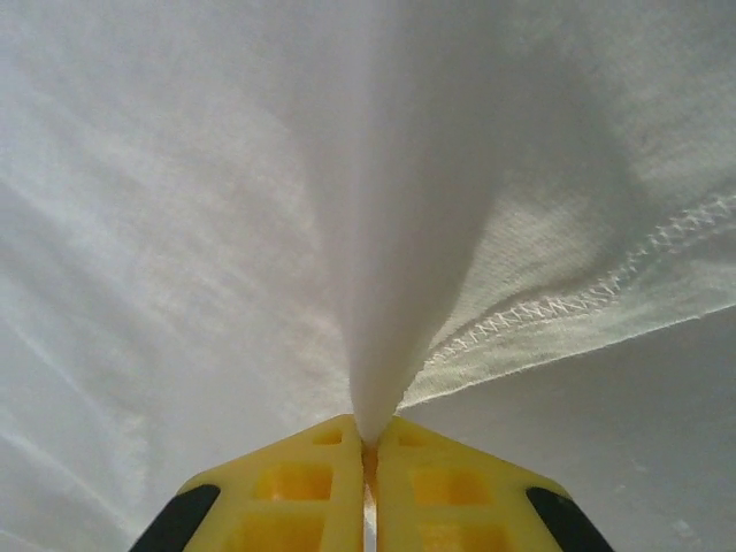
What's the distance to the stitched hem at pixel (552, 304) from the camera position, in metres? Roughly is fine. ~0.08 metres
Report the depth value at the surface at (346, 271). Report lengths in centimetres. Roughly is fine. ~9 centimetres
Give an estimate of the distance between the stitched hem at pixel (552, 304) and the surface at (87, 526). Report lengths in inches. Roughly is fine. ~9 inches
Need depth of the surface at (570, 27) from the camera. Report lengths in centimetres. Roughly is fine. ~6 centimetres
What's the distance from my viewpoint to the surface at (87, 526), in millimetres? ~205 millimetres
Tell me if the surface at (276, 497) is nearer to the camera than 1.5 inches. No
